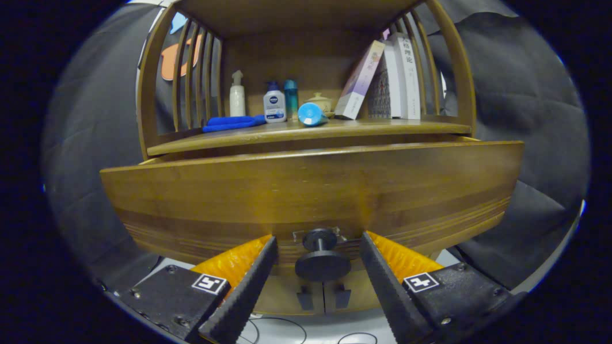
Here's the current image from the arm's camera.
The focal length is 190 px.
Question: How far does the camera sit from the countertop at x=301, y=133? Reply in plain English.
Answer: The distance from the camera to the countertop at x=301, y=133 is 0.206 meters.

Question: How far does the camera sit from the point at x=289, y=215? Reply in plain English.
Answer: The distance from the camera to the point at x=289, y=215 is 0.141 meters.

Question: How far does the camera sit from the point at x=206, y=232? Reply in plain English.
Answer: The distance from the camera to the point at x=206, y=232 is 0.151 meters.

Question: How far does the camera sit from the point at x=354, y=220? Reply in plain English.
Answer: The distance from the camera to the point at x=354, y=220 is 0.143 meters.

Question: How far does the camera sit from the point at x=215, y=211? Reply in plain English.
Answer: The distance from the camera to the point at x=215, y=211 is 0.141 meters.

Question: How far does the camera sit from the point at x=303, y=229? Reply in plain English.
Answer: The distance from the camera to the point at x=303, y=229 is 0.146 meters.

